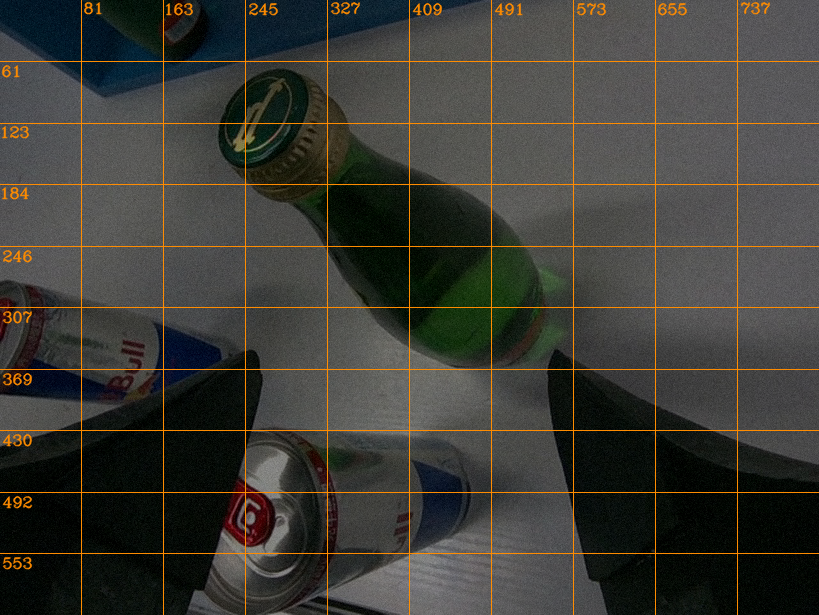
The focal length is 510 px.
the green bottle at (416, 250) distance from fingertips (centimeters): 3.5
